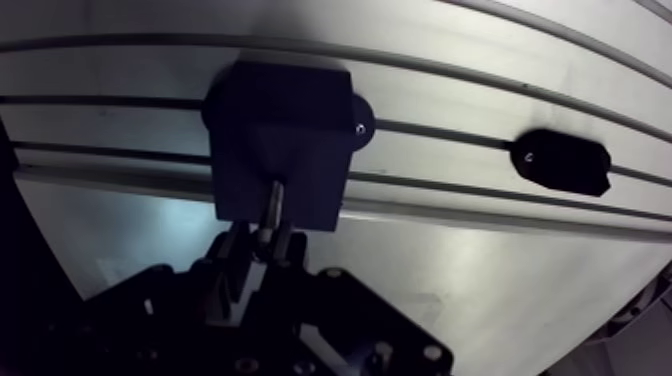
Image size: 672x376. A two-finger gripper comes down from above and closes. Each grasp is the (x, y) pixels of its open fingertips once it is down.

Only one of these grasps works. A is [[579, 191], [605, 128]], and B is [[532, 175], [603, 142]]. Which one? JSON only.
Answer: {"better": "A", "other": "slips"}

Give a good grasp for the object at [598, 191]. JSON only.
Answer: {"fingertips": [[551, 192], [587, 121]]}

